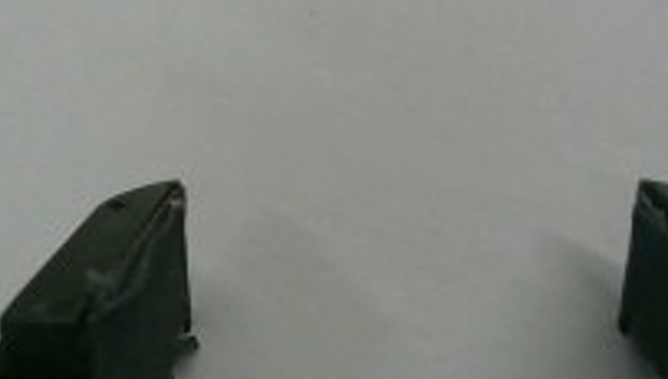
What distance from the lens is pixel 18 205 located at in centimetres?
10.4

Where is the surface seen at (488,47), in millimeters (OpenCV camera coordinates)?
(30, -27, 137)

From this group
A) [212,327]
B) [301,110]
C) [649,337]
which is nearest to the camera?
[649,337]

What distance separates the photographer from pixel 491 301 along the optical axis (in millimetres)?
111

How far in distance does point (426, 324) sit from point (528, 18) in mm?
68

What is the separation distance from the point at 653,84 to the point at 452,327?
6.4 centimetres

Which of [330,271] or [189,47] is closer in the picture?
[330,271]

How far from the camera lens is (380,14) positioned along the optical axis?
14.1cm

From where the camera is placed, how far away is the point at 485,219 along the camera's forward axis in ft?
0.388

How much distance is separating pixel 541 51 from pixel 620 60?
0.60 inches

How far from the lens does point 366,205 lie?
4.69 inches

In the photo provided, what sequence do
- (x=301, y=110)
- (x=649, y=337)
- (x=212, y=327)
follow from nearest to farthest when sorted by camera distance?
1. (x=649, y=337)
2. (x=212, y=327)
3. (x=301, y=110)

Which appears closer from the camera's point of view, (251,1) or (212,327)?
(212,327)

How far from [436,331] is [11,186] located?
66mm

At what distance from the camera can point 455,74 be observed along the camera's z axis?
0.438 feet

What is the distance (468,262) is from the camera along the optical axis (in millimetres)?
114

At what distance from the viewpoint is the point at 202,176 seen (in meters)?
0.122

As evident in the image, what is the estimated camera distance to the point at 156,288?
0.256 feet

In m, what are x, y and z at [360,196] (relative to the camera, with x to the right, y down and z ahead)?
(0.005, 0.001, 0.120)

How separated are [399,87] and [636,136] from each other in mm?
44

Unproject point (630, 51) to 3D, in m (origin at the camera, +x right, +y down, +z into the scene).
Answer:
(0.058, -0.027, 0.138)

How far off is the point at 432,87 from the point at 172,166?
49 millimetres

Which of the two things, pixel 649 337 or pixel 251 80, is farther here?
pixel 251 80
